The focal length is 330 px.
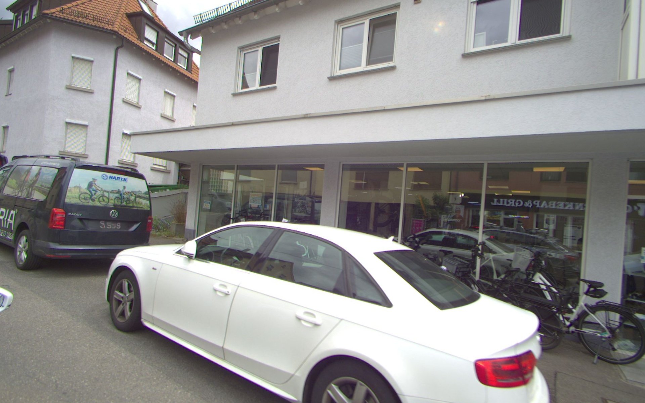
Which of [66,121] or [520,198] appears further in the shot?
[66,121]

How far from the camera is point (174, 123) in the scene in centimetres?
1996

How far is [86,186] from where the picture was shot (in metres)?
5.29

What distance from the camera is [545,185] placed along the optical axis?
985 centimetres

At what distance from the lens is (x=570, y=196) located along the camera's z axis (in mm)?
9787

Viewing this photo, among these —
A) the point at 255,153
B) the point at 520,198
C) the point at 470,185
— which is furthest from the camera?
the point at 520,198

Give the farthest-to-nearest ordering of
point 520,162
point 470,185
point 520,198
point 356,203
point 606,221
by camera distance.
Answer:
point 356,203 → point 520,198 → point 470,185 → point 520,162 → point 606,221

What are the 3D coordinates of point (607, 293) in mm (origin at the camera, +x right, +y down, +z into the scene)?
(3741, 1052, 4369)

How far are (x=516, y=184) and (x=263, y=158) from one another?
7.72 meters

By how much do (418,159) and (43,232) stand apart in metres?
6.31

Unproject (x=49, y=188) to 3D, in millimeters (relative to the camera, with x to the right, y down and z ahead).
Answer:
(-4307, -335, 5200)

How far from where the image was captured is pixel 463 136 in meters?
4.59

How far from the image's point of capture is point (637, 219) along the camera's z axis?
8754mm

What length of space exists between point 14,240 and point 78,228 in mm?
1318

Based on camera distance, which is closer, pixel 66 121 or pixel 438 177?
pixel 438 177

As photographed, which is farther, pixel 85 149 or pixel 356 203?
pixel 356 203

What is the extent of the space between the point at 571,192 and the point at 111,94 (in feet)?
63.5

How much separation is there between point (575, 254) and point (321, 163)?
7.77m

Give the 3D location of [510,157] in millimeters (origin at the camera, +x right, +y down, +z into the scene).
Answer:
(3116, -851, 5525)

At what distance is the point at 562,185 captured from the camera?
9.43 meters

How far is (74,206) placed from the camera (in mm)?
5146

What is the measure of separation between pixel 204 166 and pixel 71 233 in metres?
4.99

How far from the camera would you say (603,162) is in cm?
489
